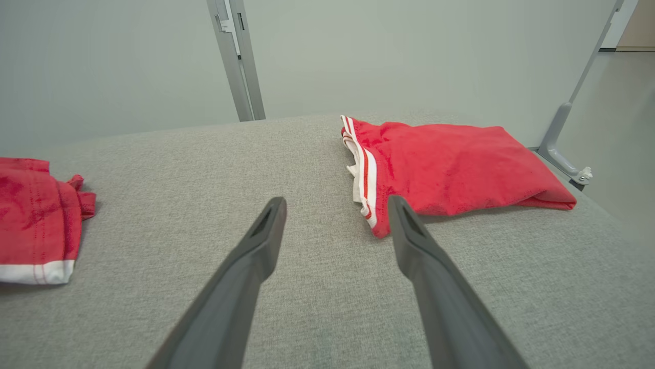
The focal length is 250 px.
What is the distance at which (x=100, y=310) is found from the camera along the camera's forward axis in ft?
0.54

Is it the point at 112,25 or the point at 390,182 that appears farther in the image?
the point at 112,25

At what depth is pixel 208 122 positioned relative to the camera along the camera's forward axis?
703 millimetres

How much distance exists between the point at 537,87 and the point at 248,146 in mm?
899

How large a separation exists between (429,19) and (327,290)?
0.70 m

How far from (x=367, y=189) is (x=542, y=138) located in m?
1.01

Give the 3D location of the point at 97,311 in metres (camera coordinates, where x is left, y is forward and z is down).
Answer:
(0.157, 0.165, 0.088)

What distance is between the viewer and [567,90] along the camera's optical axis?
0.77 meters

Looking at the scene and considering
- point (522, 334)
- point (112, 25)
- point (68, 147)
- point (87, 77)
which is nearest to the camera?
point (522, 334)

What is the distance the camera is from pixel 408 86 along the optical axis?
718mm

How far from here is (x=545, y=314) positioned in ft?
0.53

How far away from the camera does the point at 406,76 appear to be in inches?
27.53

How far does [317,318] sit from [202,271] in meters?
0.09

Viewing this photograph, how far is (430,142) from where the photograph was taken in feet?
0.86

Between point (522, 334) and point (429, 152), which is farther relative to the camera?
point (429, 152)

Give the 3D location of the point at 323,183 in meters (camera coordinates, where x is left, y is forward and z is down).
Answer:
(0.003, 0.263, 0.001)

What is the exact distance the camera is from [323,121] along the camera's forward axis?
0.41 meters

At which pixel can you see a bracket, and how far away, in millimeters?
[562, 159], 846 millimeters
